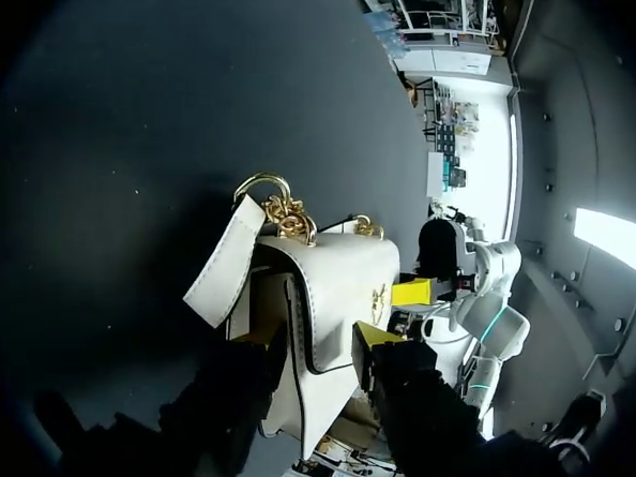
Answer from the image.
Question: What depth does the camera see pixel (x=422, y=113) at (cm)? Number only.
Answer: 397.1

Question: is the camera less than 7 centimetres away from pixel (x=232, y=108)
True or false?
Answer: false

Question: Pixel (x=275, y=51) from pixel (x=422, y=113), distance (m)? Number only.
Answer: 5.163

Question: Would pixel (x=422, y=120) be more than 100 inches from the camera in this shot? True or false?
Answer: true

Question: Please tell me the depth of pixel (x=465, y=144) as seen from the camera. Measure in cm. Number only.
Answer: 364.1

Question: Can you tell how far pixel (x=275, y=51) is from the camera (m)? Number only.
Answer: 0.115

